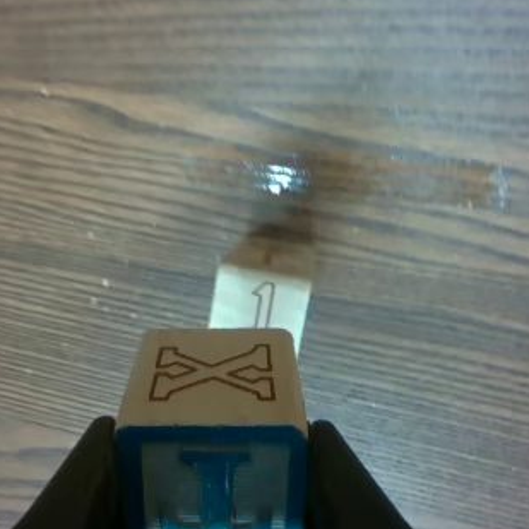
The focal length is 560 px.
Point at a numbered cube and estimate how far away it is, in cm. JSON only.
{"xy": [213, 413], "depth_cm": 8.3}
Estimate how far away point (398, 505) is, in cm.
24.3
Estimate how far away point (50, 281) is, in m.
0.26
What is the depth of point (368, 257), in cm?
22.7
